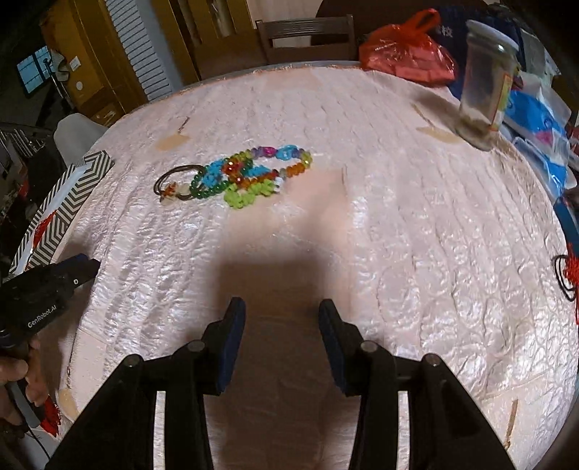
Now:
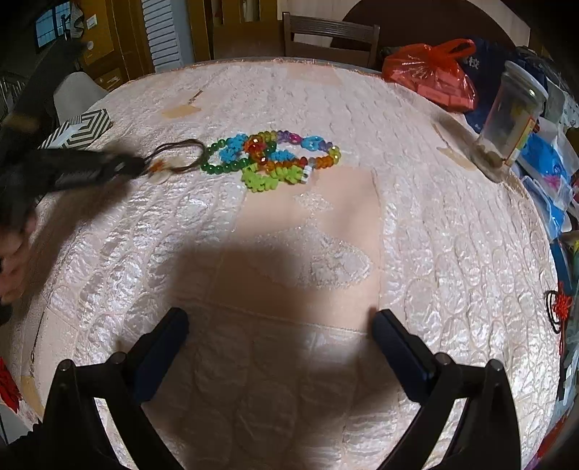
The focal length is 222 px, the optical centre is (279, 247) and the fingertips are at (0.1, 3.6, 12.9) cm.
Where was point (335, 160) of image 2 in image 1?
[306, 165]
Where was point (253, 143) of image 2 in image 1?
[229, 166]
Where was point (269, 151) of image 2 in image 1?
[246, 170]
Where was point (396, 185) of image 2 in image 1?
[367, 177]
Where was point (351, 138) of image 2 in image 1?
[324, 139]
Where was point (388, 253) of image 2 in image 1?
[358, 245]
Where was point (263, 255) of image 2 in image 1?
[245, 263]
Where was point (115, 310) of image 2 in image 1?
[134, 323]
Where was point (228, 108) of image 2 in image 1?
[212, 132]
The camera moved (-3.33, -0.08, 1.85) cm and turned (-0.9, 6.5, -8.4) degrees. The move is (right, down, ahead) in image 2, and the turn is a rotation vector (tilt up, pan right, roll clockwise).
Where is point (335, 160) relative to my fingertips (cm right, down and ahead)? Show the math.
Match in image 1: (306, 165)
Lens distortion: small
Corrected for the turn = (306, 165) rotated by (0.9, -6.5, 8.4) degrees = (293, 165)
Shift in x = 293 - 335 = -42 px
Pixels from centre = 293 - 279 = 14 px
Depth = (focal length * move right - pixels from centre * move ahead) / shift = (222 * (-3.33) - 14 * 1.85) / (-42) = (-739.26 - 25.9) / (-42) = -765.16 / (-42) = 18.2 cm
Right of the camera: about 5.0 cm
Down from the camera: about -7.8 cm
From the fingertips = (right, down, depth) - fingertips = (5.0, -7.8, 18.2) - (0.1, 3.6, 12.9) = (4.9, -11.4, 5.3) cm
Would the fingertips close on that exact spot? no
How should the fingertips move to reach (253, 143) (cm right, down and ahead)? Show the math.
Match in image 1: (229, 166)
Lens distortion: small
Corrected for the turn = (229, 166) rotated by (0.9, -6.5, 8.4) degrees = (215, 151)
Shift in x = 215 - 253 = -38 px
Pixels from centre = 215 - 279 = -64 px
Depth = (focal length * move right - pixels from centre * move ahead) / shift = (222 * (-3.33) - (-64) * 1.85) / (-38) = (-739.26 - (-118.4)) / (-38) = -620.86 / (-38) = 16.3 cm
Right of the camera: about -2.1 cm
Down from the camera: about -8.3 cm
From the fingertips = (right, down, depth) - fingertips = (-2.1, -8.3, 16.3) - (0.1, 3.6, 12.9) = (-2.2, -11.9, 3.4) cm
Would the fingertips close on that exact spot? no
